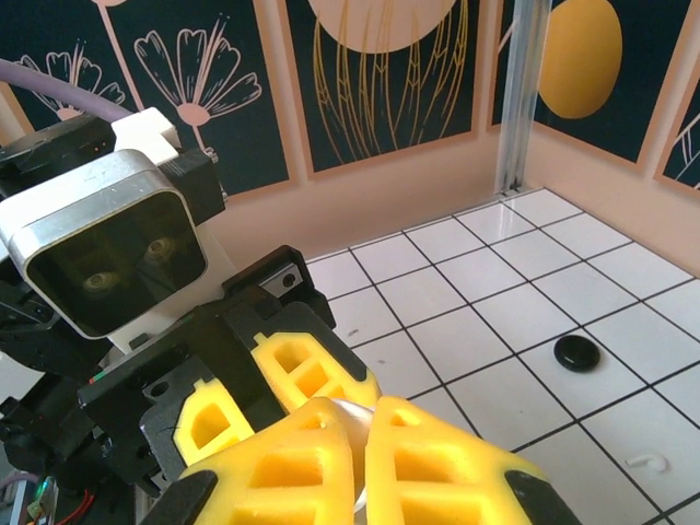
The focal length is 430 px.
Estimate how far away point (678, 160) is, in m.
0.570
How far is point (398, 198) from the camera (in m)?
0.808
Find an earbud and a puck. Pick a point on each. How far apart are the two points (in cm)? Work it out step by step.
Earbud: at (354, 412), depth ≈ 8.3 cm
Puck: at (576, 353), depth ≈ 49.5 cm
Offset across the image ≈ 27.1 cm
Depth offset = 49.5 - 8.3 = 41.2 cm
Distance = sqrt(offset across the image^2 + depth offset^2) = sqrt(27.1^2 + 41.2^2) = 49.3 cm
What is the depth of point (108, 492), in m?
0.428
